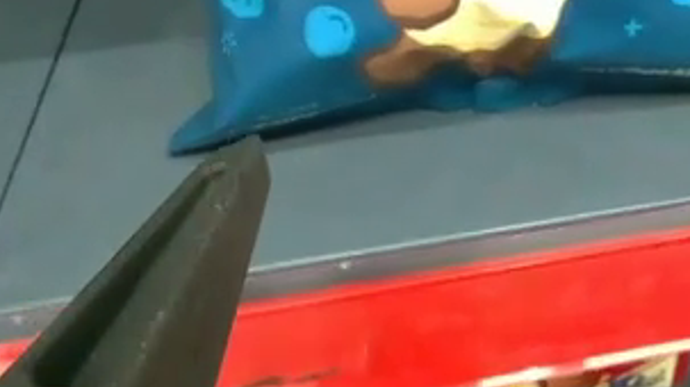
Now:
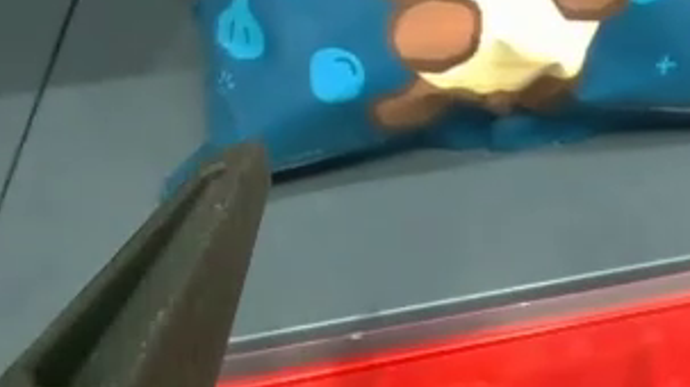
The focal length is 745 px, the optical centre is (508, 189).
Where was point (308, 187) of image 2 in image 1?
[304, 141]
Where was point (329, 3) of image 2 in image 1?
out of view
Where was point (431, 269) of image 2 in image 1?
[416, 212]
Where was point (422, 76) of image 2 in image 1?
[407, 32]
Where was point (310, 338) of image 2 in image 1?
[304, 268]
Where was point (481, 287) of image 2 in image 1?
[461, 227]
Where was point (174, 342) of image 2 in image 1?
on the gripper
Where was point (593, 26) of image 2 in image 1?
out of view
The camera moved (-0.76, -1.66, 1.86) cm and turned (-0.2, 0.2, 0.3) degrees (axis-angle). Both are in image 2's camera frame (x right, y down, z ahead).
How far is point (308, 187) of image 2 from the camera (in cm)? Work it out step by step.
In image 1: (304, 141)
Lens distortion: small
With the camera's turn undone = (304, 141) rotated by (0.2, -0.2, -0.3) degrees = (301, 139)
Parallax in y = 139 − 187 = -48 px
Pixels from centre = 139 − 189 = -50 px
Depth = (focal length × move down − pixels from centre × move ahead) / parallax = (745 × (-1.66) − (-50) × 1.86) / (-48) = (-1236.7 − (-93)) / (-48) = -1143.7 / (-48) = 23.8 cm
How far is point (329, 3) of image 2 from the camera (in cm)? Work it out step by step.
In image 1: out of view, so can't triangulate
Depth ≈ 20.5 cm
